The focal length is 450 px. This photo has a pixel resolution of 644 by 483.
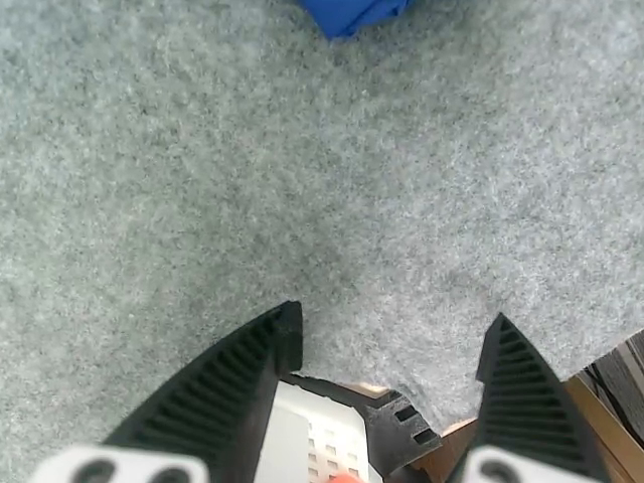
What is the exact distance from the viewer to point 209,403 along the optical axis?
90mm

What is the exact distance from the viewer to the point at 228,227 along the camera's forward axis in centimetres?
18.8

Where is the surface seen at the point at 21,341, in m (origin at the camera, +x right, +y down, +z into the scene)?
(-0.141, 0.045, 0.207)

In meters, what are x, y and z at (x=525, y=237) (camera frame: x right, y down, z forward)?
(0.081, -0.002, 0.190)

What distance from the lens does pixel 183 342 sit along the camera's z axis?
0.206m

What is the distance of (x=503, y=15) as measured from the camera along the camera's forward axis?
163 millimetres

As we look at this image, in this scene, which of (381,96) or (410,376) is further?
(410,376)

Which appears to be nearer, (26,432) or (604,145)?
(604,145)

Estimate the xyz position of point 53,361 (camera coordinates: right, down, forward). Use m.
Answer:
(-0.128, 0.055, 0.210)

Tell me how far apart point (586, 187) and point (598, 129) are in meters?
0.023

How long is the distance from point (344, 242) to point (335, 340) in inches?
1.87

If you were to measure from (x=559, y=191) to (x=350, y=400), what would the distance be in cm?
13.0

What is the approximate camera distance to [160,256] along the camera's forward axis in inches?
7.57

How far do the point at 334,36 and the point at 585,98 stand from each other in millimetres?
98

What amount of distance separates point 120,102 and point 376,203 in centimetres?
10.6

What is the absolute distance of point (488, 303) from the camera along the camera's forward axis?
19.9 cm

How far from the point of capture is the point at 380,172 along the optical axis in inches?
7.11

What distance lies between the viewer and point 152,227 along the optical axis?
7.42 inches

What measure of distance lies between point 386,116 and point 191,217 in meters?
0.089

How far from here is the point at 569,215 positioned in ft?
0.613
